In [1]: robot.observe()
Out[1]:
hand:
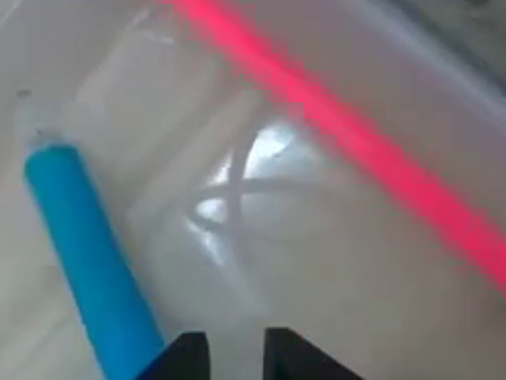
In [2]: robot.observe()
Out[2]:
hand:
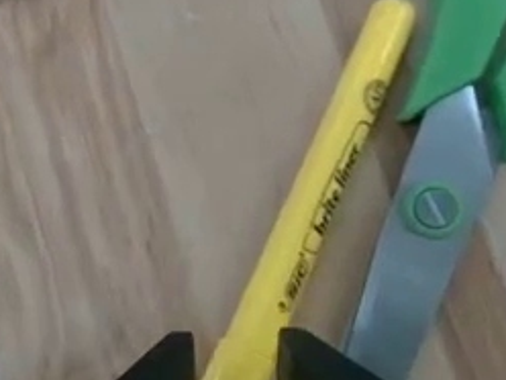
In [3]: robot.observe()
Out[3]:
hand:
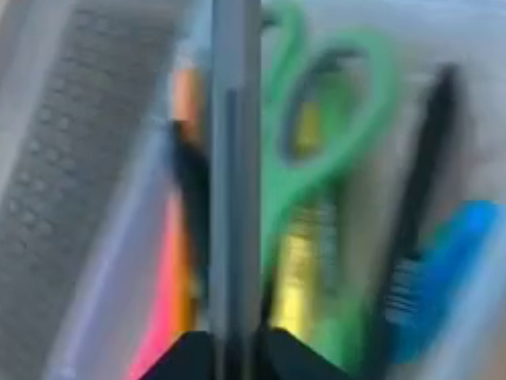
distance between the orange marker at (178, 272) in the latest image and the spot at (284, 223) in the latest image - 3.9 cm
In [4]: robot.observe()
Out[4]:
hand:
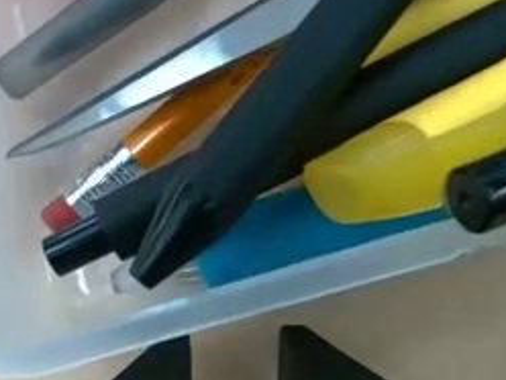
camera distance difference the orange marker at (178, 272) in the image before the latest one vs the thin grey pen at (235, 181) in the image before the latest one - 11.0 cm
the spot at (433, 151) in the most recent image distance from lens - 8.0 cm
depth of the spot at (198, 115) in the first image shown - 15.3 cm
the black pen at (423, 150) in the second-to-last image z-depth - 19.6 cm
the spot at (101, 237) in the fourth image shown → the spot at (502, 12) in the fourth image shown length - 5.8 cm
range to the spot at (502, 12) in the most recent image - 8.7 cm
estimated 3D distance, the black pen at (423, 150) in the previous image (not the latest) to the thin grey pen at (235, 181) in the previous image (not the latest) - 10.2 cm
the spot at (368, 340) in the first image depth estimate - 14.1 cm
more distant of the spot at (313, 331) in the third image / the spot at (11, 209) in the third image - the spot at (11, 209) in the third image
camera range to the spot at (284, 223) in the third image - 21.0 cm
